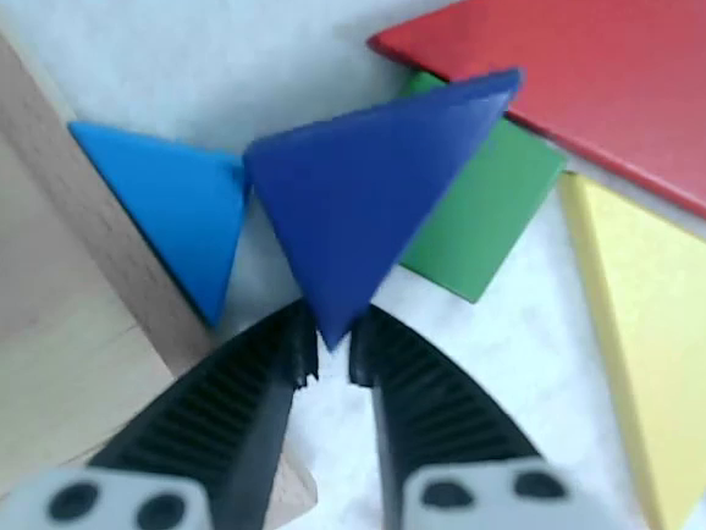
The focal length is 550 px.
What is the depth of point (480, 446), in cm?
8.5
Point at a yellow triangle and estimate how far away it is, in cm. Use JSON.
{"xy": [656, 313], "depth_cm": 12.2}
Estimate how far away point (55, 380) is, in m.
0.115
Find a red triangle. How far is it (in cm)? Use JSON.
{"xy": [601, 55], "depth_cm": 10.8}
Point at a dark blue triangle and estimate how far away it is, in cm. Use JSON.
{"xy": [363, 178], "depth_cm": 9.6}
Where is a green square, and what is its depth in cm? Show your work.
Pixel: (485, 206)
Edge pixels: (437, 282), (533, 136)
Size in the image = √((533 − 437)² + (282 − 136)²) = 175 px
Real size ≈ 3.5 cm
Depth = focal length × real size ÷ size in the image = 550 × 3.5 ÷ 175 = 11.0 cm
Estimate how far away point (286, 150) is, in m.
0.094
